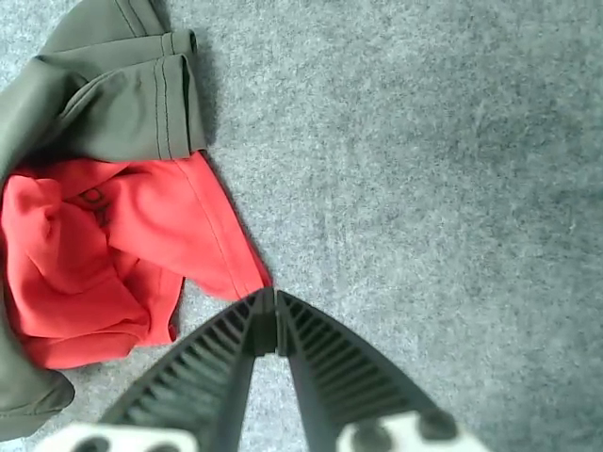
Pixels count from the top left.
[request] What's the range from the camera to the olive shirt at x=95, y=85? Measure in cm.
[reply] 26.0 centimetres.
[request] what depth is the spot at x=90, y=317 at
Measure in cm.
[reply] 25.4 centimetres.
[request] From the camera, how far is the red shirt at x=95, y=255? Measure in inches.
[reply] 10.5 inches.
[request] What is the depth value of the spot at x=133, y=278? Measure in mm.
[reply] 286 millimetres.
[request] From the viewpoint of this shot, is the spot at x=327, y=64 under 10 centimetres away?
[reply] No.
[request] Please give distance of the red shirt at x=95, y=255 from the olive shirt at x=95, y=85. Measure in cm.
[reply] 10.4 centimetres.
